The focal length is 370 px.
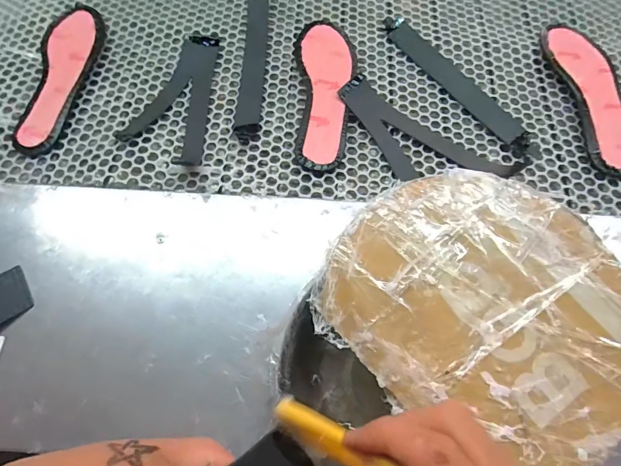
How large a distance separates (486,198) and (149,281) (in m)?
0.312

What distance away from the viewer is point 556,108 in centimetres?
46.9

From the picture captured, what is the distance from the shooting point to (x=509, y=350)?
0.265 m

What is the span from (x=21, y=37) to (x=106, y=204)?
1.113 ft

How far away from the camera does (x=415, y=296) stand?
0.281 meters

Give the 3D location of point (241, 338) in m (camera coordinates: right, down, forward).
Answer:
(-0.063, 0.096, 0.340)

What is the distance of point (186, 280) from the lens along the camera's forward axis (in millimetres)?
359

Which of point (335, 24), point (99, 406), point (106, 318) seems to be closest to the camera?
point (99, 406)

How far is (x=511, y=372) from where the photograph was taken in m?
0.261

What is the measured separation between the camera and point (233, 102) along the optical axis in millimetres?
479

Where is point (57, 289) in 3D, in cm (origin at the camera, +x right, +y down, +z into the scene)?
(-23.8, 5.3, 35.2)

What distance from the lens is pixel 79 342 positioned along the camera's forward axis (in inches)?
13.25

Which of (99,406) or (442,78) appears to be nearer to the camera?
(99,406)

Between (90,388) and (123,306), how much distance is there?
0.235ft

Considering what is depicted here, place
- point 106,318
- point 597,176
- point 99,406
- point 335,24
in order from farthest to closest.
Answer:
1. point 335,24
2. point 597,176
3. point 106,318
4. point 99,406

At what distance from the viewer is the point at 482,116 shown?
46.2 cm

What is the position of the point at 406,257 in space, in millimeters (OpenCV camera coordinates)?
(75, 19, 294)

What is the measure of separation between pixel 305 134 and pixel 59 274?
0.954 feet

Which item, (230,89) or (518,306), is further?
(230,89)

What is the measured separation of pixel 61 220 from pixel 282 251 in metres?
0.224

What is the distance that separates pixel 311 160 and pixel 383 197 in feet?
0.455

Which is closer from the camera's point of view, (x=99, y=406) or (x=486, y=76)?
(x=99, y=406)

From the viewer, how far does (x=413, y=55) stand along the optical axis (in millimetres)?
504
